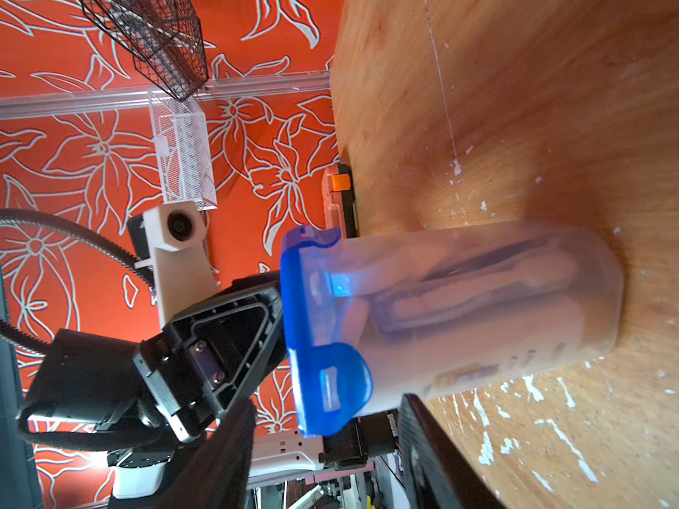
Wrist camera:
Which sits in front relative to the camera, the surface at (217, 183) or the surface at (345, 107)? Answer: surface at (345, 107)
What depth would a depth sensor at the camera report for the surface at (601, 240) (centimetres)? Just the number. Answer: 13.6
Which lies at a shorter distance from the camera: the surface at (195, 182) or the surface at (223, 444)? Answer: surface at (223, 444)
How far back from the lens is the surface at (449, 364) (centimetres)? Just the number. Answer: 11.8
distance camera the surface at (593, 318)
Use centimetres. Just the number. Answer: 12.8
